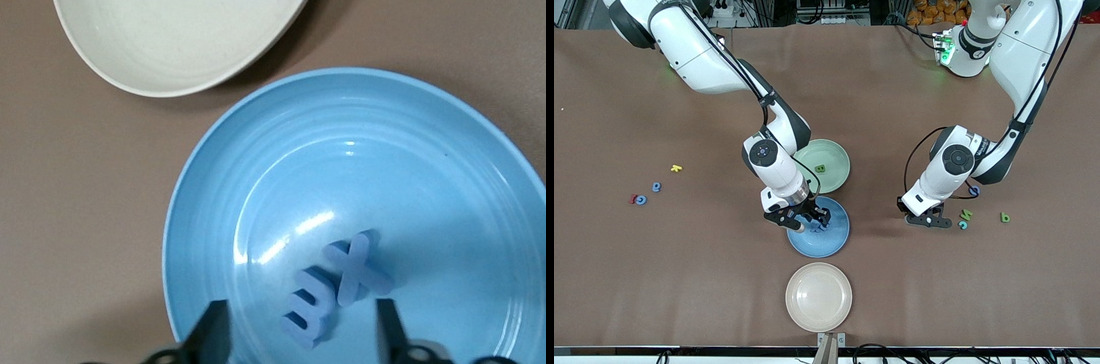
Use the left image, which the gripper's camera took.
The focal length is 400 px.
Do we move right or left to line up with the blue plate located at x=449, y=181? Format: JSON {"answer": "right"}
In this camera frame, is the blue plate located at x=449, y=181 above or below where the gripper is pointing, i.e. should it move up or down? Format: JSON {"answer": "up"}
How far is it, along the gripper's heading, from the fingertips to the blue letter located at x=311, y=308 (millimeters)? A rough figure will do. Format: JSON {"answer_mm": 33}
